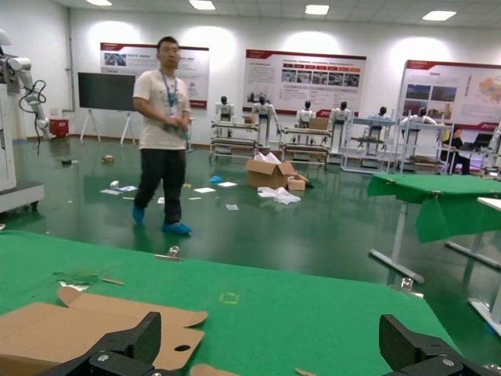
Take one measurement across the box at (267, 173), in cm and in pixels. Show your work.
Physical size ≈ 59.3 cm
Opposite edges: (248, 172), (288, 176)
Size in the image = √((288 − 248)² + (176 − 172)²) = 40 px
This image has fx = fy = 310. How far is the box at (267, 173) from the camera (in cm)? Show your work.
Depth = focal length × physical size / size in the image = 310 × 59.3 / 40 = 459.6 cm
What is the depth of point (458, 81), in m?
6.150
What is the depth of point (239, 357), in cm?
49.6
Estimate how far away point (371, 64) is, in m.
6.330
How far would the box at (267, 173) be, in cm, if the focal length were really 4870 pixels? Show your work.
Depth = focal length × physical size / size in the image = 4870 × 59.3 / 40 = 7219.8 cm
